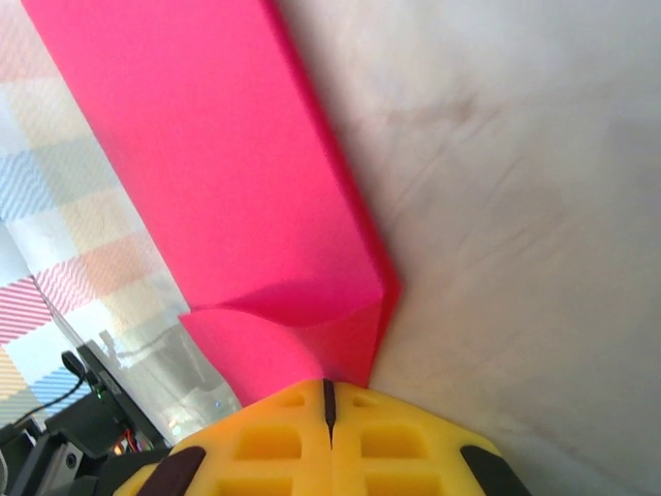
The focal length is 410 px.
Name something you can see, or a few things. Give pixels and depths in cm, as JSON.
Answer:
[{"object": "paper", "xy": [207, 165], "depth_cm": 8.5}]

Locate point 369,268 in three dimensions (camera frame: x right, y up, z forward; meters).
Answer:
(0.007, -0.003, 0.064)

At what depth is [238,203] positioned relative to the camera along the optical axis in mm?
83

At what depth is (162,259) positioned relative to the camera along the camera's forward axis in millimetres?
140

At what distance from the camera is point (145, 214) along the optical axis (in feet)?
0.42

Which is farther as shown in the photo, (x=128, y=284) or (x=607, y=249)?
(x=128, y=284)

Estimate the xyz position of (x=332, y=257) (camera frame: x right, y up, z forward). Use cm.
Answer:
(0.1, -0.1, 6.9)

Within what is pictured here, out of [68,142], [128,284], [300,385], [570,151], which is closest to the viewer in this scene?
[570,151]

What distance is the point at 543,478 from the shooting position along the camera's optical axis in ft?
0.20

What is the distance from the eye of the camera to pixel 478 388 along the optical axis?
2.48 inches

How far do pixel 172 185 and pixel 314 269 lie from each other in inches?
1.96

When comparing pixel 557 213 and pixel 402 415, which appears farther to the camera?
pixel 402 415

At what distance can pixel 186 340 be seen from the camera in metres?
0.17

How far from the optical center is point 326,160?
0.06 m

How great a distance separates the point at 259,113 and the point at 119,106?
60mm

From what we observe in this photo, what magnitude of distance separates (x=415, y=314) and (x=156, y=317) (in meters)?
0.15

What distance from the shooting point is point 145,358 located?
249 mm

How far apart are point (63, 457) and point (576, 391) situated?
0.19 meters
